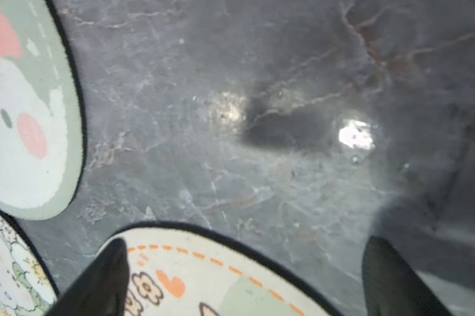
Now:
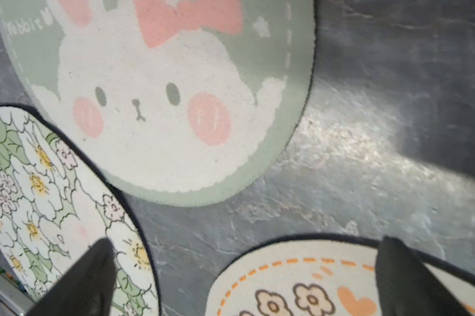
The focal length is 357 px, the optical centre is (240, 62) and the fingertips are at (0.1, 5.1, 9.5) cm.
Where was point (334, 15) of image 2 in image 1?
[73, 27]
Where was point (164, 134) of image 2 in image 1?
[13, 155]
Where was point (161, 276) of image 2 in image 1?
[60, 288]
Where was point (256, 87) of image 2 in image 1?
[47, 100]
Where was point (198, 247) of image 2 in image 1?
[72, 256]
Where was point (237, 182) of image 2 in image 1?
[67, 188]
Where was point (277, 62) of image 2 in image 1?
[51, 75]
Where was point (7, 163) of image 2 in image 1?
out of view
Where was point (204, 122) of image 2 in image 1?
[30, 139]
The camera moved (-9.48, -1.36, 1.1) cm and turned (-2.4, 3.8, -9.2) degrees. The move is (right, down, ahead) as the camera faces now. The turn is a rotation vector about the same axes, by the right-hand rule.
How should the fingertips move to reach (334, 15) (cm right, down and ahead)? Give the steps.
In image 1: (73, 27)
Lens distortion: small
Corrected for the turn = (73, 27) rotated by (2.4, -3.8, 9.2) degrees = (51, -19)
Shift in x = 51 - 334 = -283 px
Pixels from centre = 51 - 240 = -189 px
Depth = (focal length * move right - pixels from centre * move ahead) / shift = (357 * (-9.48) - (-189) * 1.1) / (-283) = (-3384.36 - (-207.9)) / (-283) = -3176.46 / (-283) = 11.2 cm
Right of the camera = (x - centre x) * depth / focal length = (334 - 240) * 11.2 / 357 = 2.9 cm
Down from the camera = (y - centre y) * depth / focal length = (15 - 62) * 11.2 / 357 = -1.5 cm
From the fingertips = (right, down, depth) - fingertips = (2.9, -1.5, 11.2) - (0.1, 5.1, 9.5) = (2.8, -6.6, 1.7) cm
Between the fingers? no
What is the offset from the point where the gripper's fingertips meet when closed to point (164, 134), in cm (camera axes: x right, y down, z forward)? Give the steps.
In image 1: (13, 155)
Lens distortion: small
Corrected for the turn = (13, 155) rotated by (2.4, -3.8, 9.2) degrees = (-31, 103)
Shift in x = -31 - 164 = -195 px
Pixels from centre = -31 - 240 = -271 px
Depth = (focal length * move right - pixels from centre * move ahead) / shift = (357 * (-9.48) - (-271) * 1.1) / (-195) = (-3384.36 - (-298.1)) / (-195) = -3086.26 / (-195) = 15.8 cm
Right of the camera: about -3.4 cm
Down from the camera: about 3.0 cm
From the fingertips = (right, down, depth) - fingertips = (-3.4, 3.0, 15.8) - (0.1, 5.1, 9.5) = (-3.5, -2.1, 6.3) cm
Between the fingers? no
